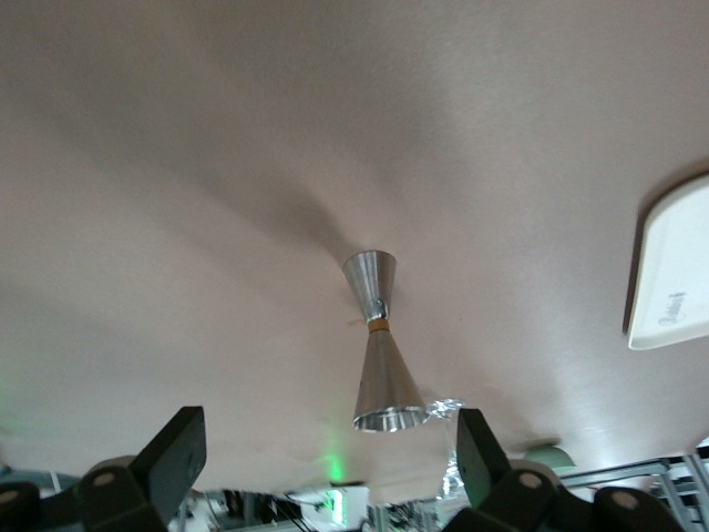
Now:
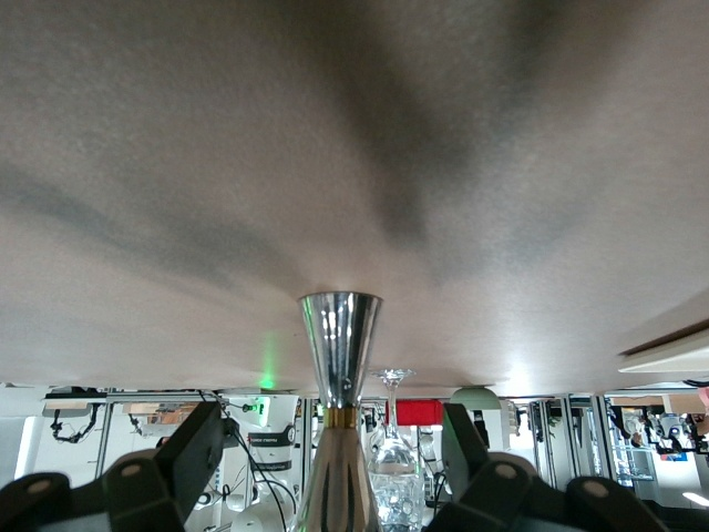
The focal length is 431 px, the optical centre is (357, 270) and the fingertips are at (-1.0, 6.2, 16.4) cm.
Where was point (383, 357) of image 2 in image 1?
[423, 374]
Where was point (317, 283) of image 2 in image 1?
[351, 242]
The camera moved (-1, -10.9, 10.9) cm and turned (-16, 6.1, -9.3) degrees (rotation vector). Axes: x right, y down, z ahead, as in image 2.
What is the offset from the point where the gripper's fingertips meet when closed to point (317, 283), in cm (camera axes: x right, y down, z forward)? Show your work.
Same point in image 1: (351, 242)
Lens distortion: small
With the camera's turn undone = (351, 242) rotated by (16, -6.1, 9.3) degrees = (318, 111)
Disparity in y = 111 − 283 = -172 px
Pixels from centre = 111 − 270 = -159 px
Depth = (focal length × move down − pixels from centre × move ahead) ÷ disparity = (431 × (-10.9) − (-159) × 10.9) ÷ (-172) = (-4697.9 − (-1733.1)) ÷ (-172) = -2964.8 ÷ (-172) = 17.2 cm
Right of the camera = (x − centre x) × depth ÷ focal length = (317 − 357) × 17.2 ÷ 431 = -1.6 cm
Down from the camera = (y − centre y) × depth ÷ focal length = (283 − 270) × 17.2 ÷ 431 = 0.5 cm
Offset = (right, down, depth) − fingertips = (-1.6, 0.5, 17.2) − (-1.0, 6.2, 16.4) = (-0.6, -5.7, 0.8) cm
Between the fingers? no
